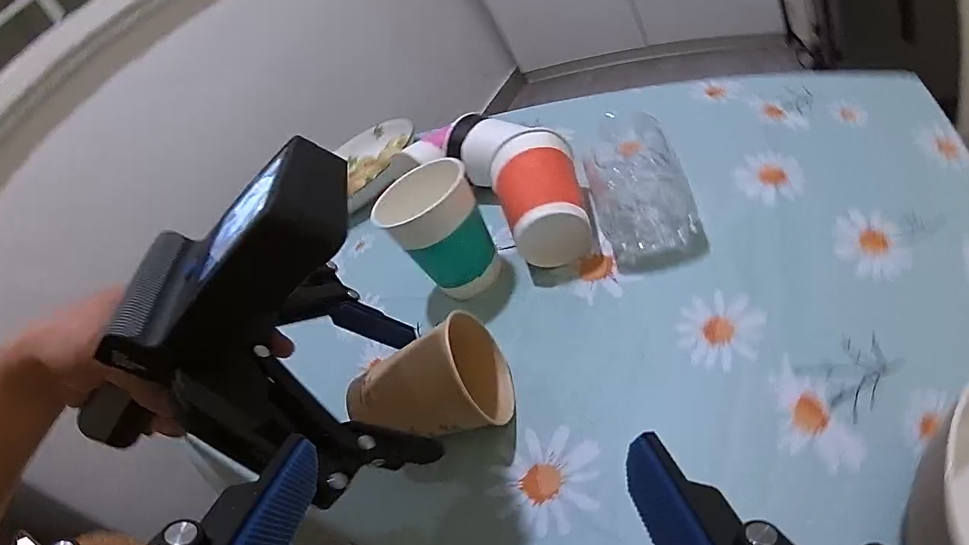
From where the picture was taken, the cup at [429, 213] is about 301 mm away.
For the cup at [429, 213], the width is 62 mm.
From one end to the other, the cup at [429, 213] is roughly 107 mm.
